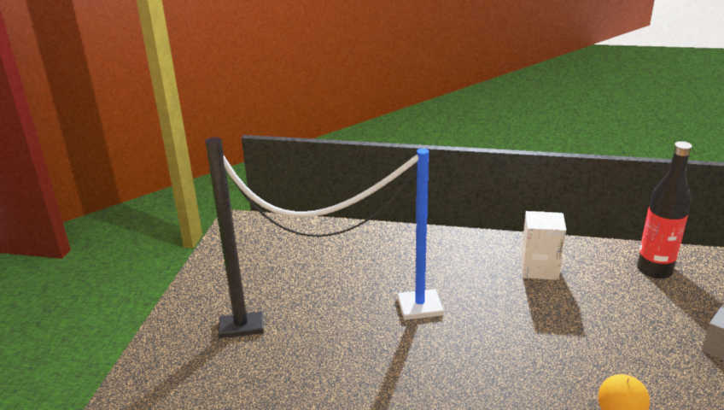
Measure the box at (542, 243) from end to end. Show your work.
Physical size: about 14.3 cm
Edge pixels: (539, 278), (546, 213)
Size in pixels = sqrt((546 - 539)^2 + (278 - 213)^2) = 65 px
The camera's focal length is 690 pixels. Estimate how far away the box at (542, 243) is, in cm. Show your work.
Depth = focal length * physical size / size in pixels = 690 * 14.3 / 65 = 151.8 cm
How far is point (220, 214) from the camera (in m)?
1.246
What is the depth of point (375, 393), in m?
1.234
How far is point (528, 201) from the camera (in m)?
1.865
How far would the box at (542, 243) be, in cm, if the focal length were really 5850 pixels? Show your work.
Depth = focal length * physical size / size in pixels = 5850 * 14.3 / 65 = 1287.0 cm
